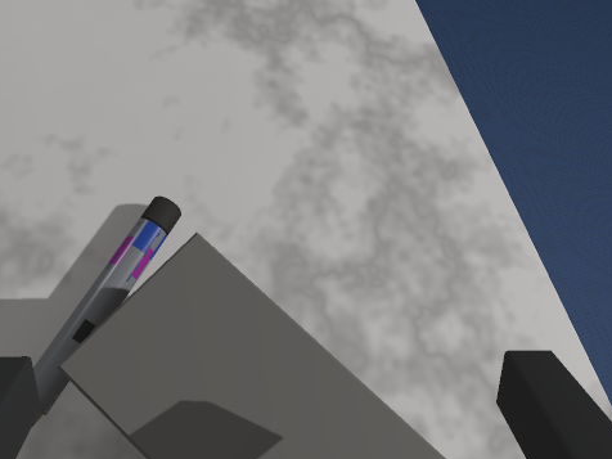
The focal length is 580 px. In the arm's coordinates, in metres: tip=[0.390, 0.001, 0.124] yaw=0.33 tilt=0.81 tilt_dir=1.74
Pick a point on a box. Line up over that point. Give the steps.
Box: pixel (248, 401)
Where the gripper would land if lowered vertically: (250, 392)
Offset right in the picture: about -0.001 m
Offset up in the picture: about -0.002 m
Picture right, in the arm's axes = (cos(yaw), sin(yaw)) = (cos(0.33), sin(0.33)) = (0.946, 0.324)
Picture up, in the arm's axes = (-sin(yaw), cos(yaw)) = (-0.324, 0.946)
Move = offset right * picture right + offset up * picture up = -0.001 * (0.946, 0.324) + (-0.002) * (-0.324, 0.946) = (0.000, -0.002) m
Target = tip + move = (0.390, 0.001) + (0.000, -0.002) = (0.390, -0.001) m
Distance to move = sqrt(0.000^2 + (-0.002)^2) = 0.002 m
Lined up to begin with (within 0.02 m)? 0.002 < 0.02, so yes
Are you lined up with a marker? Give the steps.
Marker: pixel (104, 296)
Where the gripper would land if lowered vertically: (250, 392)
Offset right in the picture: about -0.045 m
Offset up in the picture: about 0.039 m
Picture right, in the arm's axes = (cos(yaw), sin(yaw)) = (cos(0.33), sin(0.33)) = (0.946, 0.324)
Picture up, in the arm's axes = (-sin(yaw), cos(yaw)) = (-0.324, 0.946)
Move = offset right * picture right + offset up * picture up = -0.045 * (0.946, 0.324) + 0.039 * (-0.324, 0.946) = (-0.055, 0.022) m
Target = tip + move = (0.390, 0.001) + (-0.055, 0.022) = (0.335, 0.023) m
Distance to move = sqrt((-0.055)^2 + 0.022^2) = 0.059 m
Lined up (within 0.02 m)? 0.059 >= 0.02, so no
